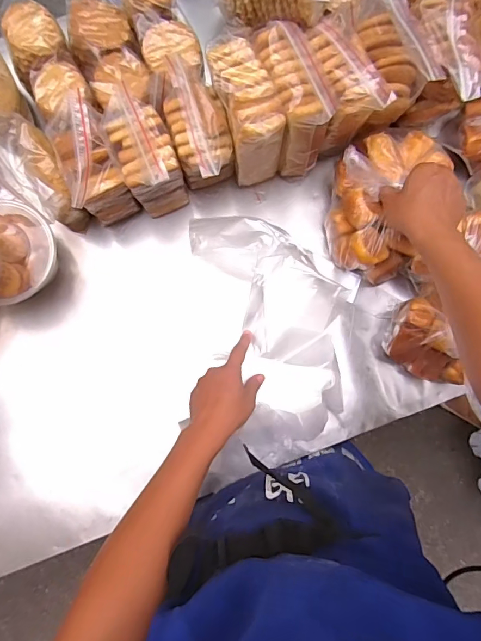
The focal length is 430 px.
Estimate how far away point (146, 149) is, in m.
0.573
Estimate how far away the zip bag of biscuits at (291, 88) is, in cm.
59.2
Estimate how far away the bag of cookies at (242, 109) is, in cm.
59.8
